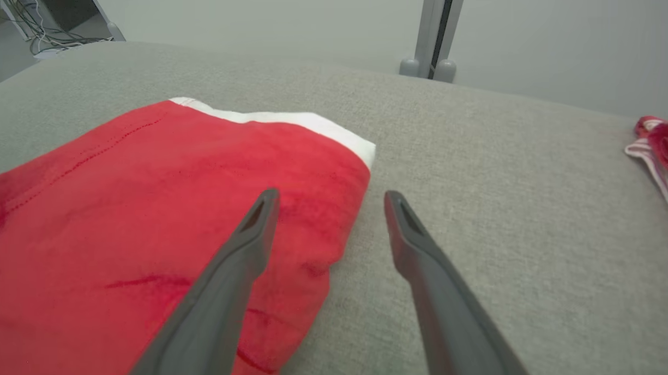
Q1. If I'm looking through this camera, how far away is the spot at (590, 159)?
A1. 191mm.

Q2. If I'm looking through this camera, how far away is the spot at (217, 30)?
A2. 655mm.

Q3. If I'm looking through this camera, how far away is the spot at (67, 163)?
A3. 133mm.

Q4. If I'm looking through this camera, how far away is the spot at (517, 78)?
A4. 475mm.

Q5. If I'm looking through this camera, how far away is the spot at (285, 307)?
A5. 107mm.

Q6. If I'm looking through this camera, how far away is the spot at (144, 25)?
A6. 748mm.

